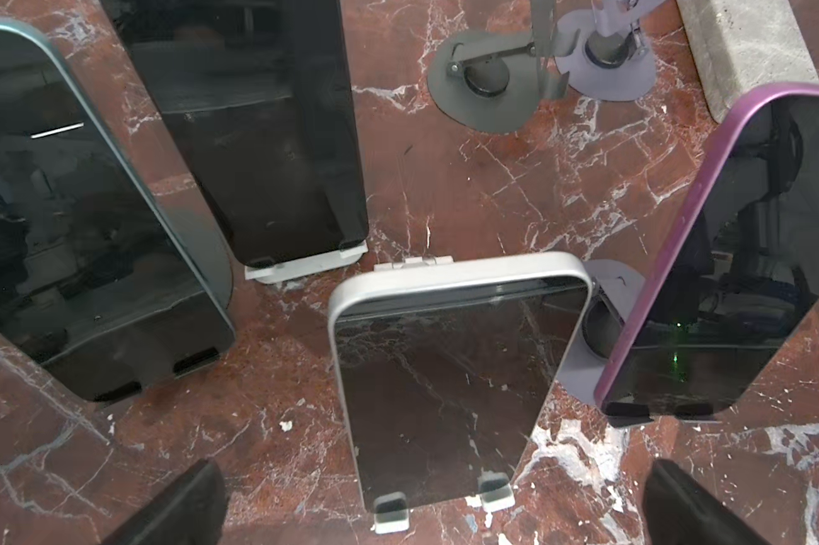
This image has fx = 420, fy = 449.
Prompt: Is the silver-edged phone at 453,379 beyond where the jaws end up after a 70mm advance along their pointing direction? True or false?
Response: False

Prompt: Operator question: how far should I jog the arm left/right and up/down to center on the grey block? Give it in mm. Digits only. Count right and up as positive.
Response: +230, +86

Prompt: Distance from the end of the fingers to the white stand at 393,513, please. Give it in mm. Digits only.
Response: 123

Prompt: My fingers vs the teal-edged phone at 15,209: how far apart, left to right? Give it in mm. Digits only. Positive means right.
Response: -138

Prompt: What would it take, sideways and vertically, for the arm to point at the dark phone at 236,90? Give it in mm. Digits only. Positive means right and up.
Response: -73, +65

Prompt: The purple-edged phone at 773,255 — depth? Give it in mm. Digits only.
Response: 150

